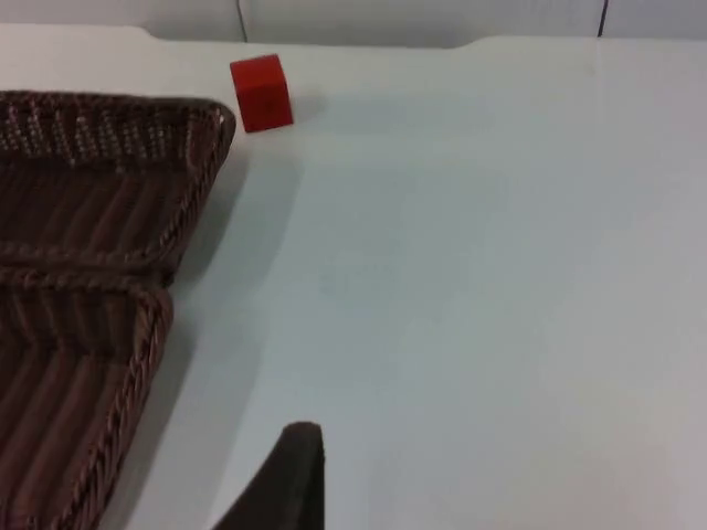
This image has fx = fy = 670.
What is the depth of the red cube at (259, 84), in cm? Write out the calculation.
True size ≈ 6.6 cm
Edges: (254, 59), (269, 128)
Apparent size = √((269 − 254)² + (128 − 59)²) = 71 px
Distance from the camera = focal length × true size ÷ apparent size = 670 × 6.6 ÷ 71 = 62.3 cm
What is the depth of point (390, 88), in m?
0.692
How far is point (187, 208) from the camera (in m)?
0.495
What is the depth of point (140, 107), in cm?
58.4
